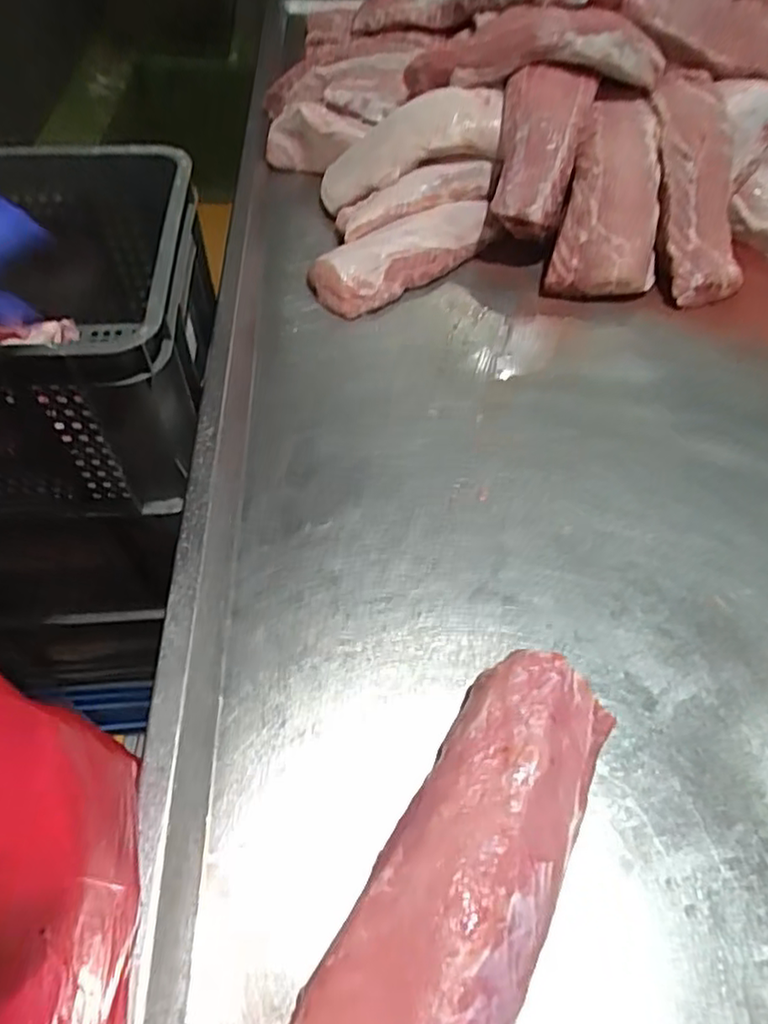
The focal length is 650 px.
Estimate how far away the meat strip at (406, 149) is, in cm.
97.7
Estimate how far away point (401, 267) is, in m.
0.899
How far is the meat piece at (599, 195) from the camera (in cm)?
92.8
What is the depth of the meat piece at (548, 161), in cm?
92.7
